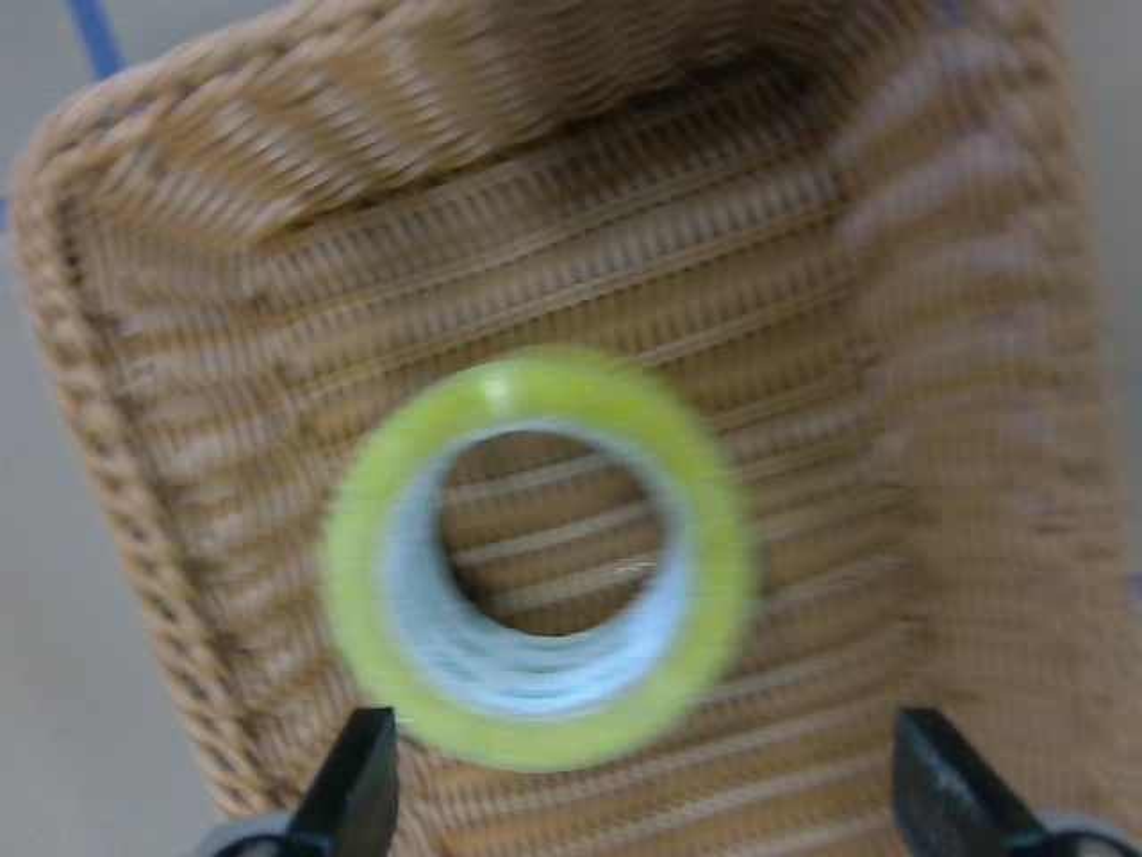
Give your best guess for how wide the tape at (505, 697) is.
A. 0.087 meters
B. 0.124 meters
B. 0.124 meters
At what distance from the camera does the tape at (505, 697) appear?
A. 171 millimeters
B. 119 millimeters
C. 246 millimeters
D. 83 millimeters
C. 246 millimeters
